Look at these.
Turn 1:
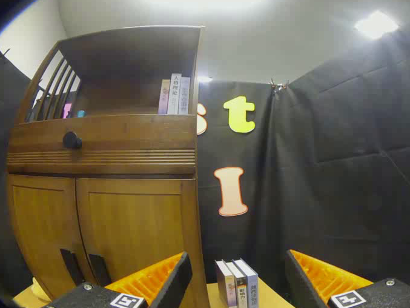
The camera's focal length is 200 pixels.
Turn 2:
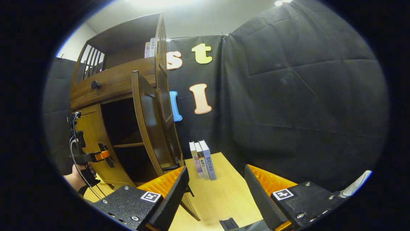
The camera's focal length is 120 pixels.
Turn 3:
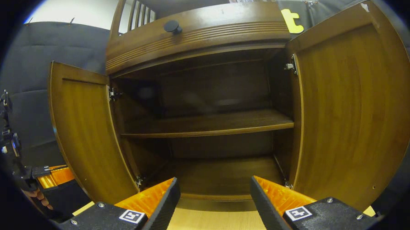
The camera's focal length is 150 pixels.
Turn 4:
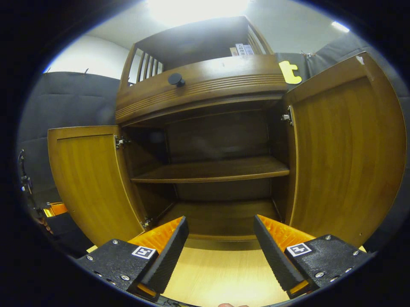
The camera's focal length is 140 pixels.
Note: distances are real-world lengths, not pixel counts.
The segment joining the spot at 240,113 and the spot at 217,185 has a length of 17.4 inches.
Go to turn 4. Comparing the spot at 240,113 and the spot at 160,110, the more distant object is the spot at 240,113.
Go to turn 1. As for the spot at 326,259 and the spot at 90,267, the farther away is the spot at 326,259.
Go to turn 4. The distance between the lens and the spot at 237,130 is 24.7 inches.
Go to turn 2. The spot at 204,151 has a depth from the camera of 20.7 inches.
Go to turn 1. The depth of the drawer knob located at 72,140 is 15.1 inches.
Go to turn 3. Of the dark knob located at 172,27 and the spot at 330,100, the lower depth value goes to the spot at 330,100.
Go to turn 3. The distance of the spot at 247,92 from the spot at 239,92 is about 1.3 inches.
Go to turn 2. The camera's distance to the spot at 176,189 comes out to 3.7 inches.
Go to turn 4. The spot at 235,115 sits 24.3 inches from the camera.
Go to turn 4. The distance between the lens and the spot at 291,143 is 11.5 inches.
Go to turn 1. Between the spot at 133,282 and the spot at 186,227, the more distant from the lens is the spot at 186,227.
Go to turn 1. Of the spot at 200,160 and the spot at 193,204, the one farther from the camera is the spot at 200,160.
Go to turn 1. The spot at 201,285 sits 14.9 inches from the camera.
